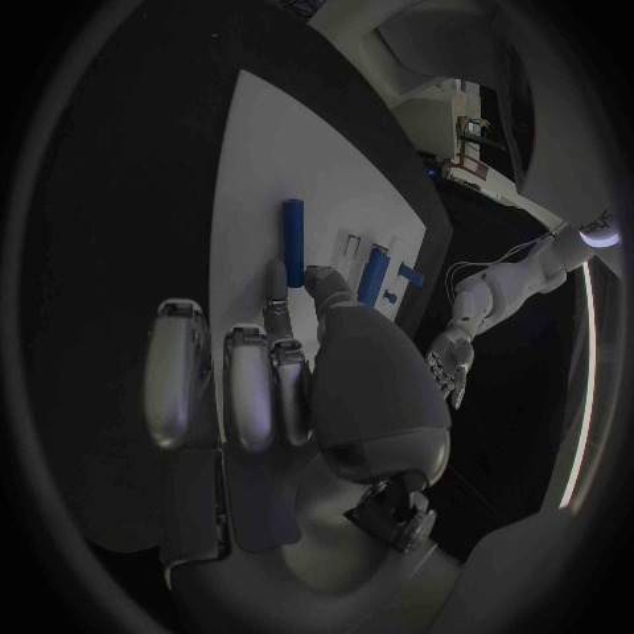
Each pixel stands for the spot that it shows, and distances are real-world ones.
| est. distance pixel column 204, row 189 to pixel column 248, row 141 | 1.4 inches |
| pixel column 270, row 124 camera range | 3.5 inches |
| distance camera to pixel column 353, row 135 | 5.1 inches |
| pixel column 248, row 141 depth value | 3.4 inches |
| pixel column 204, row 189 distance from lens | 3.3 inches |
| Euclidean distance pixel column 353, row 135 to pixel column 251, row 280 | 5.5 inches |
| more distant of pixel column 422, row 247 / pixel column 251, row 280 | Pixel column 422, row 247 |
